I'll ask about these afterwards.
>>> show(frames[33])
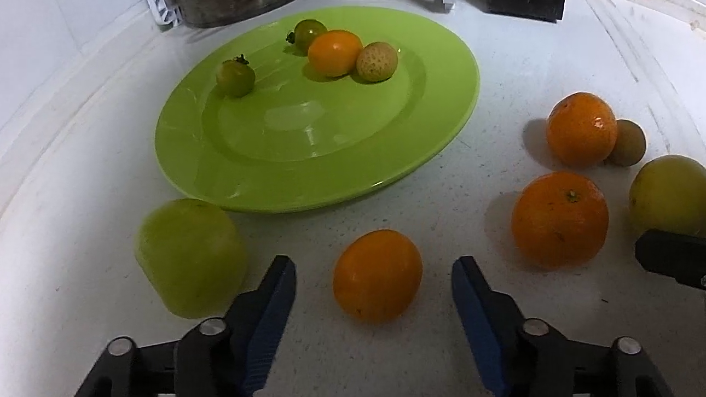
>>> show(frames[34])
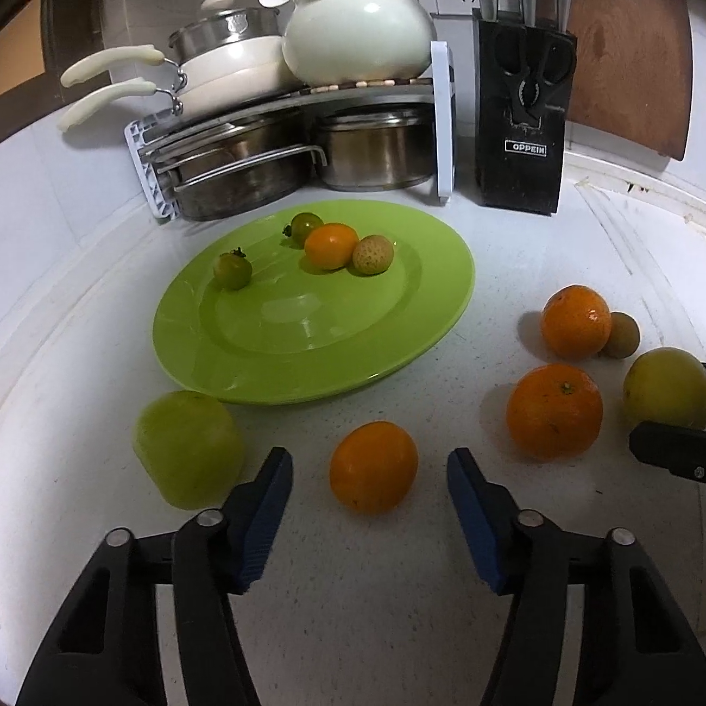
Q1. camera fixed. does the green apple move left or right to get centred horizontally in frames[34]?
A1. right

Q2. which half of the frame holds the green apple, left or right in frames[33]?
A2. left

